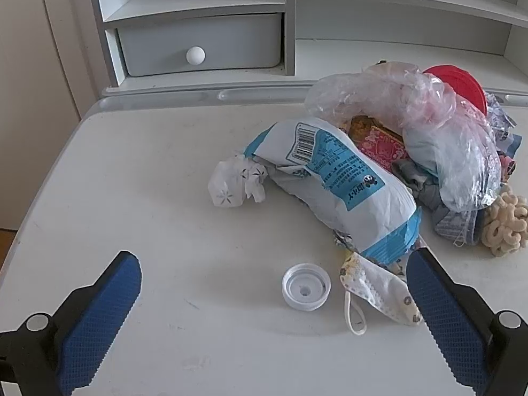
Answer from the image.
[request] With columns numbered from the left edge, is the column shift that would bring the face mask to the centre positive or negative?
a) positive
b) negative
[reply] b
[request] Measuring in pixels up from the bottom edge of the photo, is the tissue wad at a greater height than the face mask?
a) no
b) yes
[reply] b
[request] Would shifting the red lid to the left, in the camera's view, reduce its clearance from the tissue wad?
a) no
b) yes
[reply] b
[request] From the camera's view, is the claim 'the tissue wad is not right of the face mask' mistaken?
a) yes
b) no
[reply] b
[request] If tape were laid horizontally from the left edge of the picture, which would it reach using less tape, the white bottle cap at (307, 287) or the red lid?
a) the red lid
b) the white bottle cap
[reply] b
